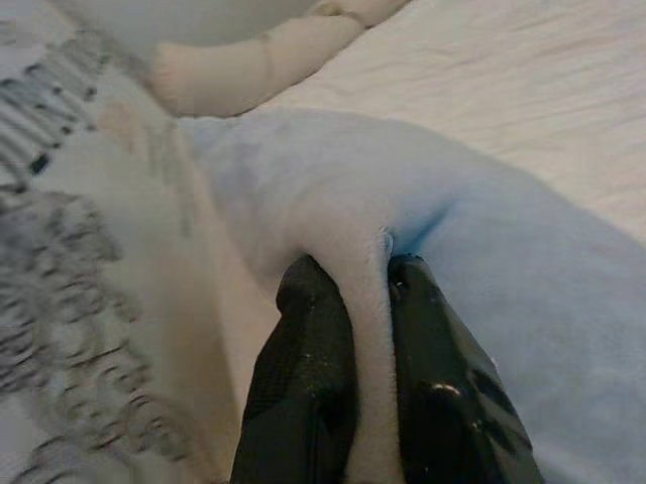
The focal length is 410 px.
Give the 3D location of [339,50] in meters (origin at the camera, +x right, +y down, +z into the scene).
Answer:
(0.025, -0.446, 0.942)

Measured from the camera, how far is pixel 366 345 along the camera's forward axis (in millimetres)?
67

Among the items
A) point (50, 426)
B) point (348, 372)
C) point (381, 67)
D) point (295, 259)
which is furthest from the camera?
point (381, 67)

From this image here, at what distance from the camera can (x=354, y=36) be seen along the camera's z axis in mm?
940

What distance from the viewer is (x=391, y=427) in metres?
0.06

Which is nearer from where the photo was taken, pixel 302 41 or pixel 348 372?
pixel 348 372

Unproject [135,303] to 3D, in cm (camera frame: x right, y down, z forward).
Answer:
(-8.5, 2.6, 18.2)

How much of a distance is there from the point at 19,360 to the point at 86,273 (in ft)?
0.16

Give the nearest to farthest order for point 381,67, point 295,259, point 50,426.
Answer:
point 295,259 < point 50,426 < point 381,67

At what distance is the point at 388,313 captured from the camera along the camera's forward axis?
0.224ft

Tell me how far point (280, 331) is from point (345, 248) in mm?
20

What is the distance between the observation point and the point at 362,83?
811mm

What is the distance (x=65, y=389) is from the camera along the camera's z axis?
0.13m

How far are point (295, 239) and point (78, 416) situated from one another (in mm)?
105

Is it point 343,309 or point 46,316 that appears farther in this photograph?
point 46,316

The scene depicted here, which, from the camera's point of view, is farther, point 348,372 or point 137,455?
point 137,455

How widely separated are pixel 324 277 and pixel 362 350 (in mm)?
16

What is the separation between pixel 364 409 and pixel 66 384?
117mm

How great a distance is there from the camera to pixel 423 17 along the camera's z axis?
0.86 metres

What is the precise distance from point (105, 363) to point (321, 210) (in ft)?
0.39

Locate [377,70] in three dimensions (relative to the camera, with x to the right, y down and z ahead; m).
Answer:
(0.096, -0.347, 0.816)

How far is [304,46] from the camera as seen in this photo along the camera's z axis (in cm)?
93.0

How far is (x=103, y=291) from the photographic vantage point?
0.17m
